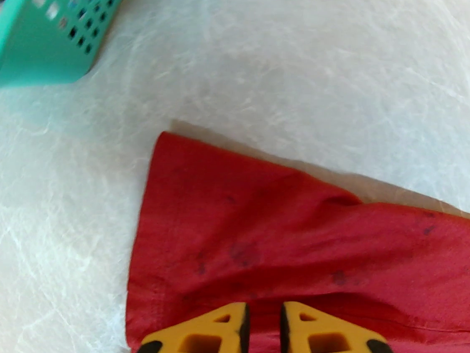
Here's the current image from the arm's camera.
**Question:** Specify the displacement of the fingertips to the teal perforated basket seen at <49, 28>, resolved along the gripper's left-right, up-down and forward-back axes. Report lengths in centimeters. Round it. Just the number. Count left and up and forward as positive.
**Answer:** +8, +10, +4

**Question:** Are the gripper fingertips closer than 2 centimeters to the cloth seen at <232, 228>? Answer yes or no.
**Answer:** No.

